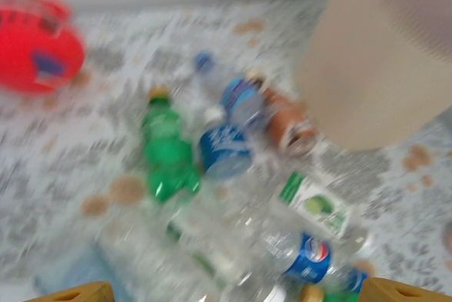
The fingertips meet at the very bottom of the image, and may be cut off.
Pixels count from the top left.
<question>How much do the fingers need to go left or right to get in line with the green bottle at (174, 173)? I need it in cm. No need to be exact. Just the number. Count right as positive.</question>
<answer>-7</answer>
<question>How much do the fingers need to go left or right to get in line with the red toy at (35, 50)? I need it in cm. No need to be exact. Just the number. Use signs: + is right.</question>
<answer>-22</answer>
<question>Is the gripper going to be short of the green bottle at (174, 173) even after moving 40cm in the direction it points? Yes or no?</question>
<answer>no</answer>
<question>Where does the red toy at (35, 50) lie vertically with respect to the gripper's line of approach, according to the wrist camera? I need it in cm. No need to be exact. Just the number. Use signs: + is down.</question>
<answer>-6</answer>
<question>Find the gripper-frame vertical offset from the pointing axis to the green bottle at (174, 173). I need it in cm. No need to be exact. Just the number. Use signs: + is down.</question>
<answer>7</answer>
